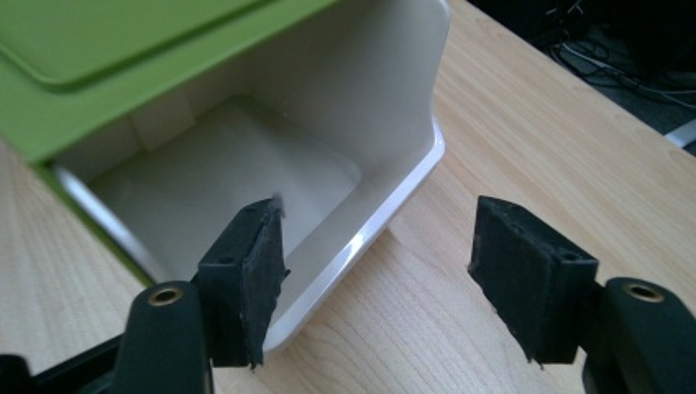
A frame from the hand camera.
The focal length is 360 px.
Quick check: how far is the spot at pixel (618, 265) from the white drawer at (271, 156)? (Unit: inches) 8.8
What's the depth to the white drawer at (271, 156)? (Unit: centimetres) 22.3
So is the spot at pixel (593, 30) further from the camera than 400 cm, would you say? no
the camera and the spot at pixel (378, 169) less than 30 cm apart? yes
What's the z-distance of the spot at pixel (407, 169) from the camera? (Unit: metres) 0.164
